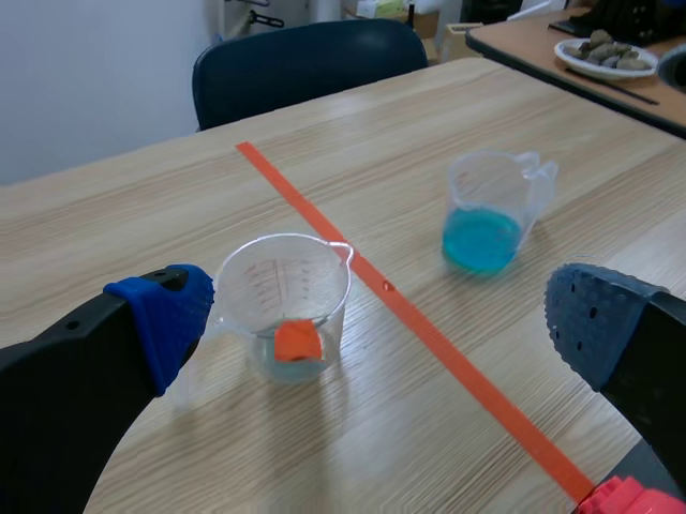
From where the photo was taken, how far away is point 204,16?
73.44 inches

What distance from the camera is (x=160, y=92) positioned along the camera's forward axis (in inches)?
60.67

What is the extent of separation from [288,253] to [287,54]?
48.9 cm

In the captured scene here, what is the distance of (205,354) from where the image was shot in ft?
1.14

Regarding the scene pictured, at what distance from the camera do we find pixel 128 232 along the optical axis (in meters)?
0.45

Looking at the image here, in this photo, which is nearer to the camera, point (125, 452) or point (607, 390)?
point (607, 390)

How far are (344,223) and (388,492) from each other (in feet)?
0.89

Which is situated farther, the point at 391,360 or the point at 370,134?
the point at 370,134

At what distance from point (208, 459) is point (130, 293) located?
0.25m

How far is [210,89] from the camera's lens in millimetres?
624

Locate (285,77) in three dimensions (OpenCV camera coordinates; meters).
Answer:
(-0.100, -0.306, 0.681)

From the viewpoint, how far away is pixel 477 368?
34.0 cm

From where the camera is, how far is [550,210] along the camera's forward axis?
1.587ft

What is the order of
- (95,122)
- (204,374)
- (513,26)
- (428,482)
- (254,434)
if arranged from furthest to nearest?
(95,122) → (513,26) → (204,374) → (254,434) → (428,482)

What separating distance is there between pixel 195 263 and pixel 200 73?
0.35 meters

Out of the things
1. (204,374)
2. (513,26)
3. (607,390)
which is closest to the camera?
(607,390)

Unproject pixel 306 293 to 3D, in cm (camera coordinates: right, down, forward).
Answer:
(-3.5, 2.4, 35.4)

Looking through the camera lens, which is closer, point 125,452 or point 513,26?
point 125,452

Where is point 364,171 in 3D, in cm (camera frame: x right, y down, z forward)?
(2.2, -11.8, 53.2)

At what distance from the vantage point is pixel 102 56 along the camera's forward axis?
1.24 meters

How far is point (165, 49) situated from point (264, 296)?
157.6 cm

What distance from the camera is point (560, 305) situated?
0.337 ft

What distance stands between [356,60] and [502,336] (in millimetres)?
580
